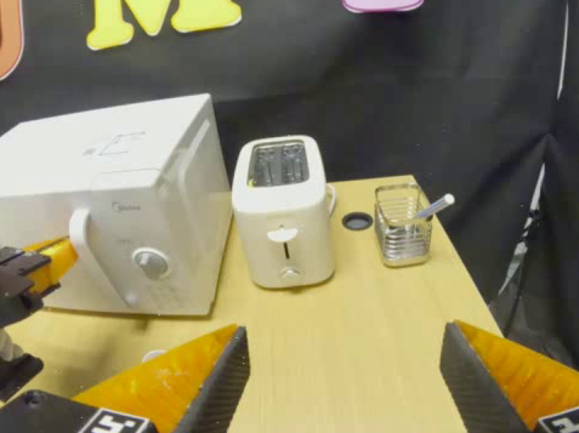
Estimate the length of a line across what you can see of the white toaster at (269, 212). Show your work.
True size ≈ 12.7 cm
Edges: (233, 212), (333, 212)
Size in pixels = 333 - 233 = 100 px
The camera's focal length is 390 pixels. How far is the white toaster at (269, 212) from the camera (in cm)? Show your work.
Distance = focal length × true size / size in pixels = 390 × 12.7 / 100 = 49.5 cm
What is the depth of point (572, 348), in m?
0.825
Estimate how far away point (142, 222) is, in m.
0.385
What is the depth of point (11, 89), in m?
0.620
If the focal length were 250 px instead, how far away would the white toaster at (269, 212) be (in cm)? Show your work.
Distance = focal length × true size / size in pixels = 250 × 12.7 / 100 = 31.8 cm
